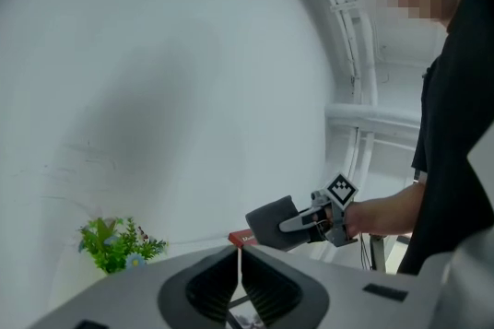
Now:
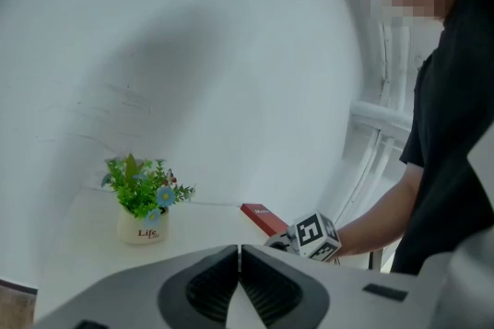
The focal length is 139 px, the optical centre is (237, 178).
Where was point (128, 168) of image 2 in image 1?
[99, 232]
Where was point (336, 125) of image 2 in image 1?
[313, 132]
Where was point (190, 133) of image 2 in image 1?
[159, 177]
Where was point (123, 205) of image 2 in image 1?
[100, 268]
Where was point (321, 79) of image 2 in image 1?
[289, 92]
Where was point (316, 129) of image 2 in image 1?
[293, 141]
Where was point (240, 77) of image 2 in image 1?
[202, 110]
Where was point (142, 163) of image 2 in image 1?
[113, 221]
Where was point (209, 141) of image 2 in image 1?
[181, 181]
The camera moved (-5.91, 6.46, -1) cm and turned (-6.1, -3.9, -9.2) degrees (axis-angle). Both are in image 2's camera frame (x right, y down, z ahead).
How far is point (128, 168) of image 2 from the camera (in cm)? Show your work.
In image 1: (99, 232)
Lens distortion: too large to triangulate
Estimated depth ~ 25.0 cm
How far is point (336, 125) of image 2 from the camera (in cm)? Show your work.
In image 1: (313, 132)
Lens distortion: too large to triangulate
Estimated depth ~ 107.2 cm
